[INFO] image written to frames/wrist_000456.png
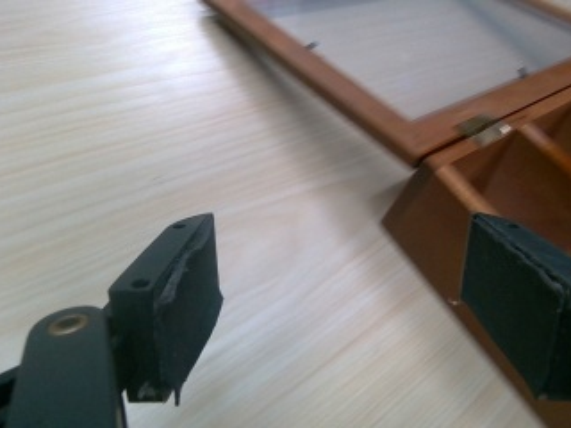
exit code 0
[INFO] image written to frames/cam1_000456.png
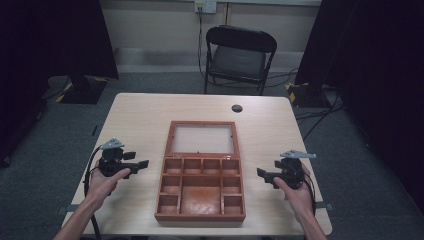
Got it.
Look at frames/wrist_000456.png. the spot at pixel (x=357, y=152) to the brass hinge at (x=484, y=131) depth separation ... 0.045m.
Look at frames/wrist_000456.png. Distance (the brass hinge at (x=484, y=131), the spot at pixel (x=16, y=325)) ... 0.207m.
